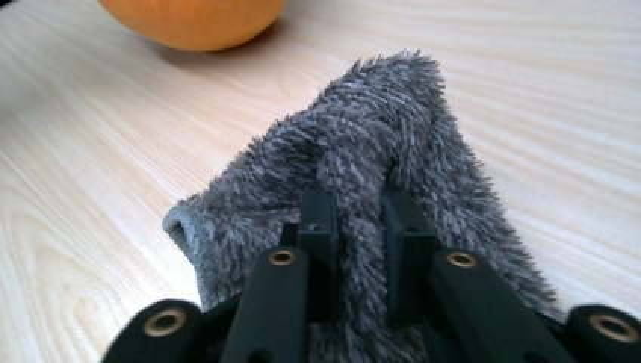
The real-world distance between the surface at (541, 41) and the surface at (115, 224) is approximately 27.5 centimeters.
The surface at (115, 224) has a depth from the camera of 18.6 centimeters.
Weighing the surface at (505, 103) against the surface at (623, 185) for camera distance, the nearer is the surface at (623, 185).
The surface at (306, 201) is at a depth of 8.8 centimeters.
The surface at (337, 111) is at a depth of 9.6 centimeters.
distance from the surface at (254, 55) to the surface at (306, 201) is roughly 20.1 centimeters
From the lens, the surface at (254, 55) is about 25.4 centimeters away.
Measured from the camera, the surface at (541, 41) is 19.9 centimeters away.
